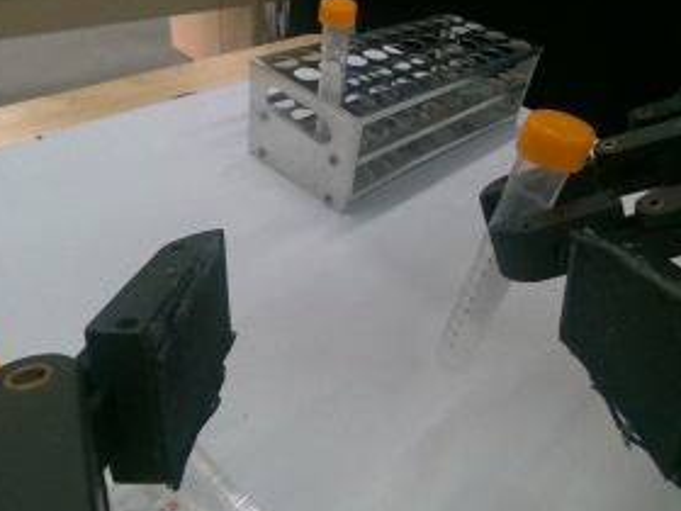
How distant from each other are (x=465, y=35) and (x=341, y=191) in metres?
0.211

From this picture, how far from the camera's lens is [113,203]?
34.5 cm

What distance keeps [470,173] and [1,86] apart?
6.422 ft

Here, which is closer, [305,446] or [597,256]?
[597,256]

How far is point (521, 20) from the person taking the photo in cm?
108.0

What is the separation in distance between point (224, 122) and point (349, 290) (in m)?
0.211

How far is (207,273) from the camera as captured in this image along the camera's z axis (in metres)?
0.087

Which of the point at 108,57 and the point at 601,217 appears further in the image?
the point at 108,57

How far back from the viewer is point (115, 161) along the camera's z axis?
15.03 inches

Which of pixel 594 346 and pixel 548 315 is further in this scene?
pixel 548 315

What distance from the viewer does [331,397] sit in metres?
0.255

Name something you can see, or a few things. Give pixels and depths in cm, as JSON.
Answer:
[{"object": "metal rack", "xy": [400, 100], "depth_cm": 34.2}]

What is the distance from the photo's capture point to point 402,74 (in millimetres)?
373

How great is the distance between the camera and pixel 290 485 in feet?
0.722

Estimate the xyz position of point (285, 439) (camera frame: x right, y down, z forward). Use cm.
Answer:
(-2.4, 8.2, 23.6)

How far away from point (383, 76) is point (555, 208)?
229 millimetres

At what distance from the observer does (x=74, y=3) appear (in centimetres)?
140.1

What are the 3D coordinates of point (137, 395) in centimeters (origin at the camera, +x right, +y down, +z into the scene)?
(-2.7, 1.9, 7.0)
